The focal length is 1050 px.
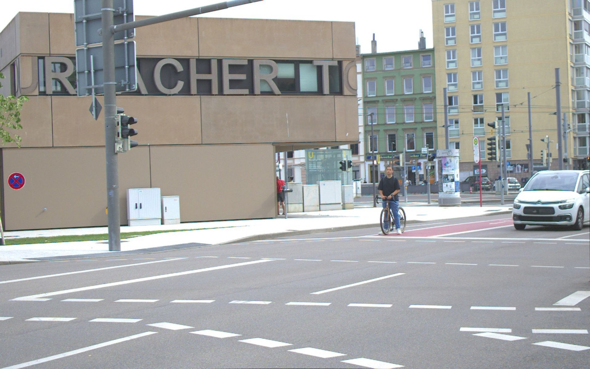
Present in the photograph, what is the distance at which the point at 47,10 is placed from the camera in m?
36.5

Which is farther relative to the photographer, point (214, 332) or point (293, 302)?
point (293, 302)

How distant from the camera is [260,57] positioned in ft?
130

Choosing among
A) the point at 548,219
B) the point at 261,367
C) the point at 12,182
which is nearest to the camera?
the point at 261,367

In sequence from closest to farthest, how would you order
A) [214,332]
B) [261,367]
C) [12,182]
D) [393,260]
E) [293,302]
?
[261,367]
[214,332]
[293,302]
[393,260]
[12,182]

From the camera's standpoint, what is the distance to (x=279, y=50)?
131 feet

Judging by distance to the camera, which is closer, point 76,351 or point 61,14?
point 76,351

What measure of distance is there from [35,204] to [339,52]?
1291 cm

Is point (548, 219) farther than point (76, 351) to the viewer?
Yes

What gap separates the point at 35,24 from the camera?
120ft

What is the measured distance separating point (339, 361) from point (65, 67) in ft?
111

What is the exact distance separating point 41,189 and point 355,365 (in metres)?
29.5

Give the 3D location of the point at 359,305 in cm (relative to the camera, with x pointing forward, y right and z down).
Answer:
(1223, 78, 144)

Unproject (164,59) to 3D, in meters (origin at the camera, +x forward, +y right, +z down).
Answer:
(38.31, -4.66, -4.40)

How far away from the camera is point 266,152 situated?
39594 millimetres

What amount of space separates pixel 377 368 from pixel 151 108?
100 ft

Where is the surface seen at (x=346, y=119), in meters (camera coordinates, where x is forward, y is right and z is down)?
(40.84, 2.06, -2.37)

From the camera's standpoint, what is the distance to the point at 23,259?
21.5 metres

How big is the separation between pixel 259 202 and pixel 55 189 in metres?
7.59

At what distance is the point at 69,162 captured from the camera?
36.8m

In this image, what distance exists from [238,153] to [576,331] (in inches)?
1161

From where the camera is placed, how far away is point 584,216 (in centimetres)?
2785

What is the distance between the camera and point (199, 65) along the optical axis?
1524 inches
